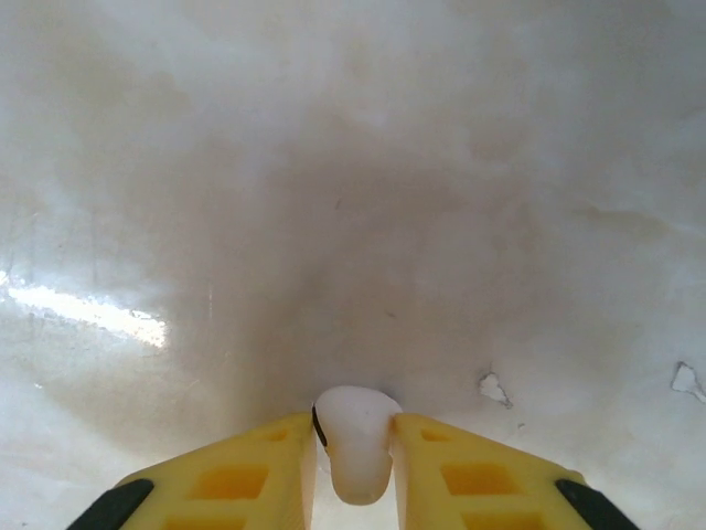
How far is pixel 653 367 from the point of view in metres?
0.106

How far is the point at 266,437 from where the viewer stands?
0.256 ft

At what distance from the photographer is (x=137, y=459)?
93mm

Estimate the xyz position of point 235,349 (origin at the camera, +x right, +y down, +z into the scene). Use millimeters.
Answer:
(-24, 16, 88)

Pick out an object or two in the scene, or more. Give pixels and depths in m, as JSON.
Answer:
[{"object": "whitish earbud", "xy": [353, 451], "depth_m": 0.088}]

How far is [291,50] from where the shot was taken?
0.074 metres

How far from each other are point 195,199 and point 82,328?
34mm

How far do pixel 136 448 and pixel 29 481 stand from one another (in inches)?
0.91

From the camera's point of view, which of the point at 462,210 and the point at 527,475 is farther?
the point at 462,210

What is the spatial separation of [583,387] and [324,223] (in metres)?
0.074

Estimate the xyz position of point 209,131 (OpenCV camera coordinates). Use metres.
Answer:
(-0.025, -0.024, 0.076)

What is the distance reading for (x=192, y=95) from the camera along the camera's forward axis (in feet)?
0.241

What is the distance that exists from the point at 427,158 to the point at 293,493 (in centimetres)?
6.1

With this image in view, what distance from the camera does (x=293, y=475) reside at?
6.5 cm

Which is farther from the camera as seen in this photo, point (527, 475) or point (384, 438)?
point (384, 438)

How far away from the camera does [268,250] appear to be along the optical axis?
0.083 m

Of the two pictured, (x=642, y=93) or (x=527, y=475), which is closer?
(x=527, y=475)

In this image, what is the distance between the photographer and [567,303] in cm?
9.7
